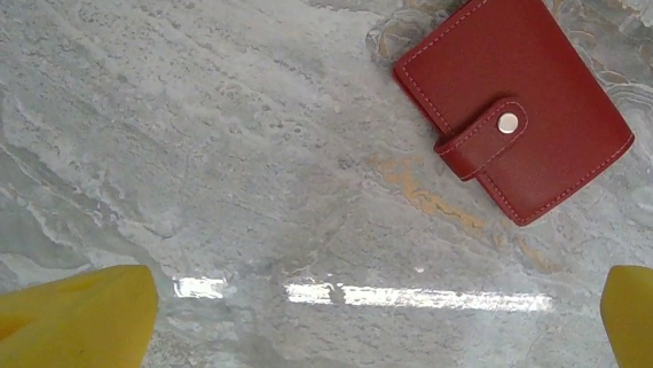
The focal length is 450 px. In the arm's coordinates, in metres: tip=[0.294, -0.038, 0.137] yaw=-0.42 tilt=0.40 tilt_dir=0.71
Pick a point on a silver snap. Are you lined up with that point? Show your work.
Silver snap: pixel (508, 122)
Going straight down, the gripper lands at: (332, 172)
Gap right in the picture ≈ 0.078 m
Gap up in the picture ≈ 0.025 m
Picture right, in the arm's axes = (cos(yaw), sin(yaw)) = (cos(-0.42), sin(-0.42)) = (0.913, -0.408)
Picture up, in the arm's axes = (-sin(yaw), cos(yaw)) = (0.408, 0.913)
Move = gap right * picture right + gap up * picture up = 0.078 * (0.913, -0.408) + 0.025 * (0.408, 0.913) = (0.081, -0.009) m
New position = tip + move = (0.294, -0.038) + (0.081, -0.009) = (0.375, -0.047) m
Distance to move = sqrt(0.081^2 + (-0.009)^2) = 0.081 m
Lined up (within 0.02 m)? 0.081 >= 0.02, so no
